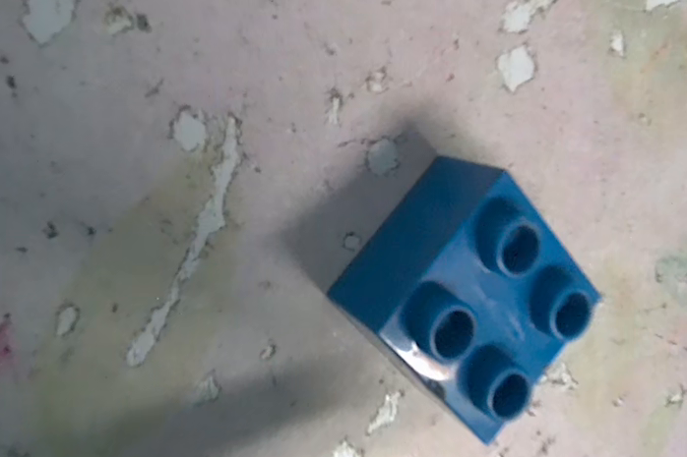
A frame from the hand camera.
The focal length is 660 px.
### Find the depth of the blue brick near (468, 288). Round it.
The distance from the camera to the blue brick near (468, 288) is 0.10 m.

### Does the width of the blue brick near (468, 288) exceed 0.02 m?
Yes

